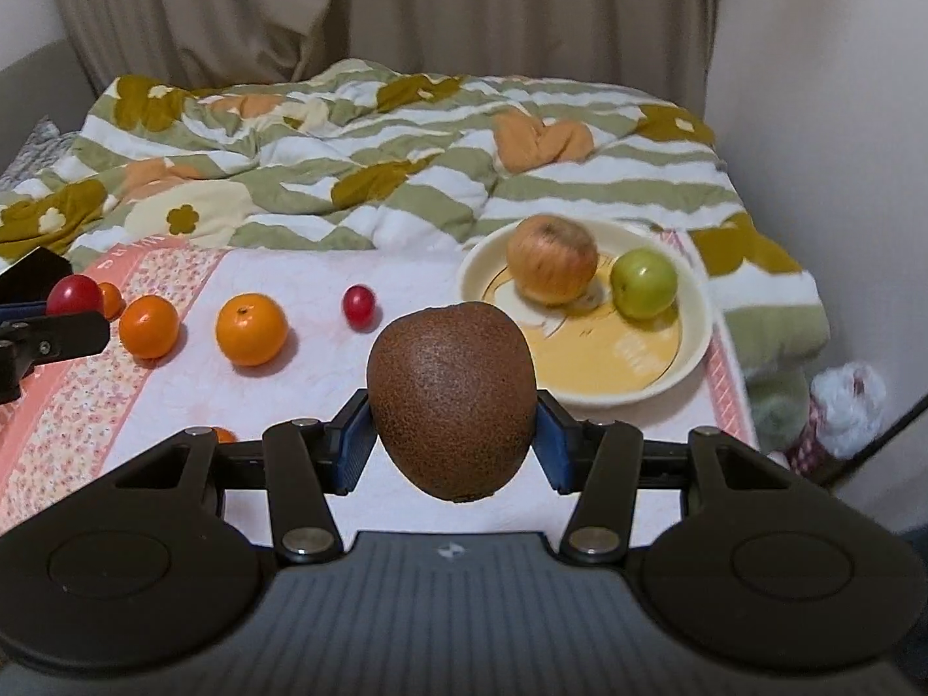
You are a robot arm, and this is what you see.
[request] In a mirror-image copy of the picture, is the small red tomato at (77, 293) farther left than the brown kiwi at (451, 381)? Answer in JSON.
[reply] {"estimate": "no"}
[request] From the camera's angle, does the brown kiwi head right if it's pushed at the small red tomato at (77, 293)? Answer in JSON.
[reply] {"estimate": "no"}
